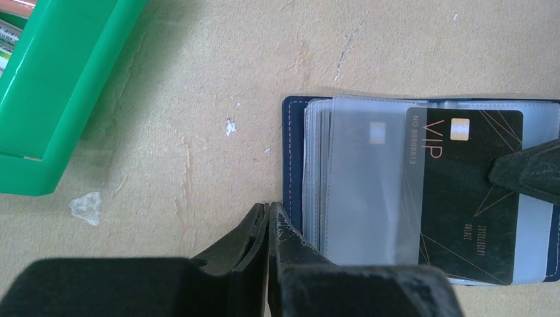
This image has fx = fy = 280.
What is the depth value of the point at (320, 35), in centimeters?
Depth: 15.1 centimeters.
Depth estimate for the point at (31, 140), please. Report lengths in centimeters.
10.7 centimeters or so.
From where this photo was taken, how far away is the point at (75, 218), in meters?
0.146 meters.
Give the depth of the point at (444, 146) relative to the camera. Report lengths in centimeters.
It's about 14.3 centimeters away.
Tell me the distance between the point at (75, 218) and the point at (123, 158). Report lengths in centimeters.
Straight line: 4.0 centimeters.
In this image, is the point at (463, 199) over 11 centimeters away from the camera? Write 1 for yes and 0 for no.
1
